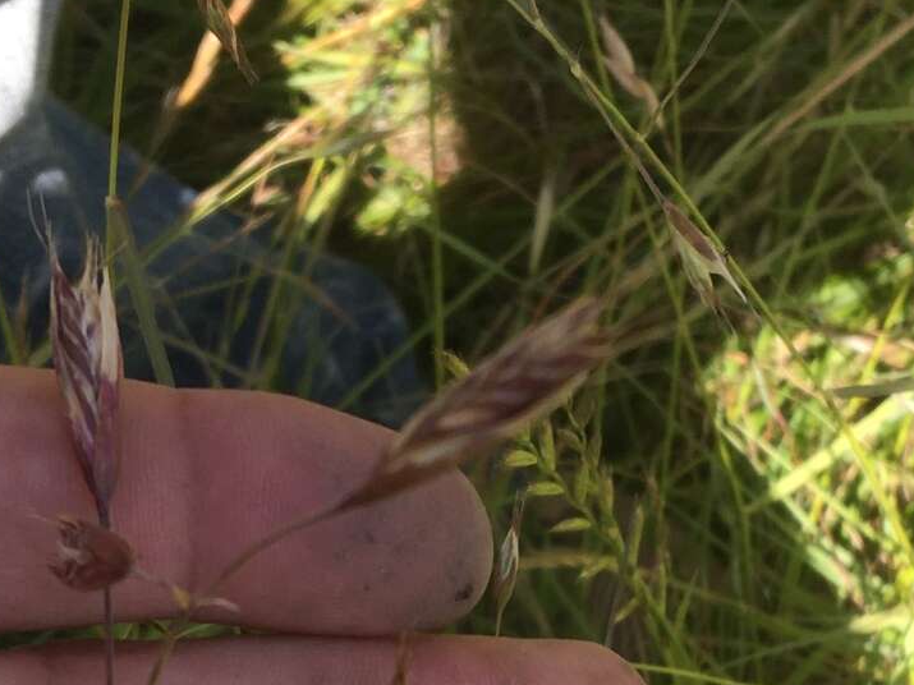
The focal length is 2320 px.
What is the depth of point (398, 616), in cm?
22.1
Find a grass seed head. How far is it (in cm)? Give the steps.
Position in the image: (88, 367)
Endpoints: (88, 239), (104, 527)
Apparent size = sqrt((104 - 88)^2 + (527 - 239)^2) = 288 px
True size ≈ 2.4 cm
Distance = focal length * true size / apparent size = 2320 * 2.4 / 288 = 19.3 cm
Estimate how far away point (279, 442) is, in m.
0.21
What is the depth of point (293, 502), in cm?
21.6
